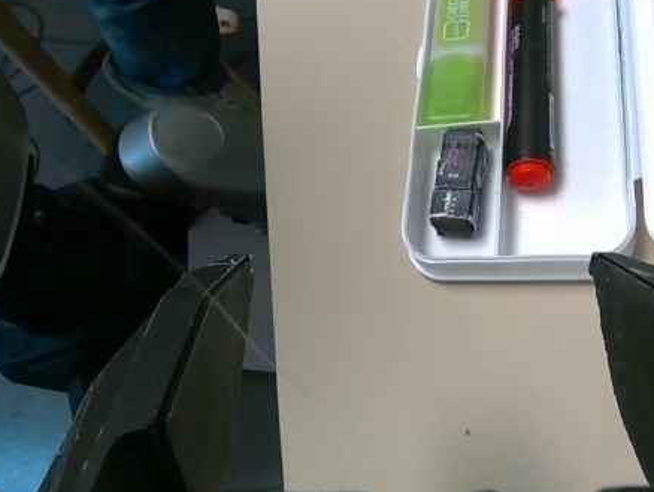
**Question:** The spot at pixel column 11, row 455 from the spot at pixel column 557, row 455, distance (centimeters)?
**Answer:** 118.0 cm

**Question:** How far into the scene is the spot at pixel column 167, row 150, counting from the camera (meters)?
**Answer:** 0.475 m

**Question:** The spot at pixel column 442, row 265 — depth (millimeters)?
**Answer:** 228 mm

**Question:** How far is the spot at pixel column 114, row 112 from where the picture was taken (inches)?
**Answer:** 43.9 in

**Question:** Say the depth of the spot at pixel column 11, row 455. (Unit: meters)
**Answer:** 1.123 m

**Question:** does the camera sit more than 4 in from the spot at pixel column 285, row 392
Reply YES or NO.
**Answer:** YES

